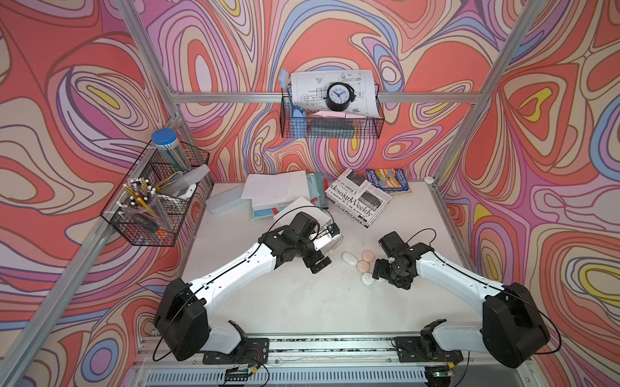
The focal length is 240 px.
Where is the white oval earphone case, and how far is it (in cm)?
(349, 258), 93.4 cm
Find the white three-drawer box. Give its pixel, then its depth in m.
(323, 219), 0.921 m
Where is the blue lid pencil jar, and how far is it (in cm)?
(165, 139), 70.5 cm
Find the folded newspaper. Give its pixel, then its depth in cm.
(361, 201), 106.8 cm
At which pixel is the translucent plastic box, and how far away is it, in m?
(224, 198), 1.166 m
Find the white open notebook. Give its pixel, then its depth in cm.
(265, 190), 110.8 cm
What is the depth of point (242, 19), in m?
0.751
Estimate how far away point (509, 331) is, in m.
0.415
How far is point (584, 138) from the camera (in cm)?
58.1
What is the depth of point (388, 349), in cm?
76.3
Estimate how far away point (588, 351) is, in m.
0.577
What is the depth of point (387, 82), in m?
0.898
